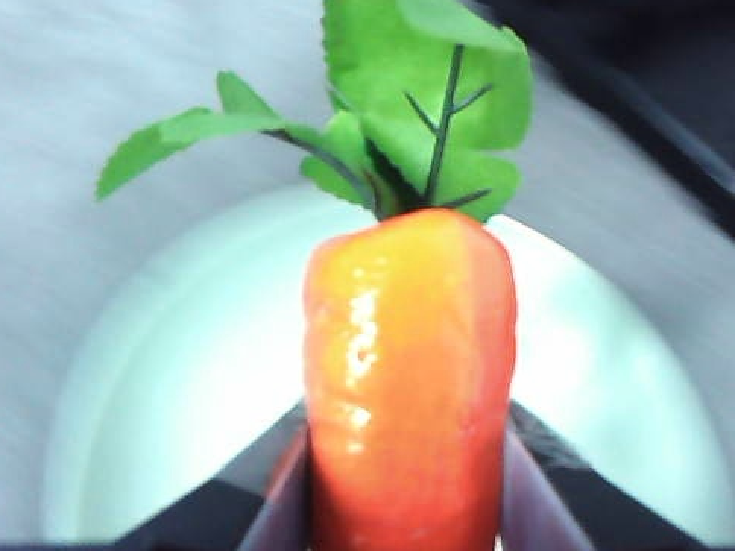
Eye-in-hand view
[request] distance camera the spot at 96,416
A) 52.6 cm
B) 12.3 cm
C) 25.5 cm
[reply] C
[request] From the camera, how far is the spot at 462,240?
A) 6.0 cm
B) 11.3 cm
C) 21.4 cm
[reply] B
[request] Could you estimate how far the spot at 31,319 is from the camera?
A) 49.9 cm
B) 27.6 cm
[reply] B
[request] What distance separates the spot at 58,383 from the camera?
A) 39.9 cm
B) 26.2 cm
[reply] B
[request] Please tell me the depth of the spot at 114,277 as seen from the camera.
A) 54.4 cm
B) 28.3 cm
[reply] B
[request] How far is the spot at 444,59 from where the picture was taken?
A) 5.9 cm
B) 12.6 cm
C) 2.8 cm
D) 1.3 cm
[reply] B
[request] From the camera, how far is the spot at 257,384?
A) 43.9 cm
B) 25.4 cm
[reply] B
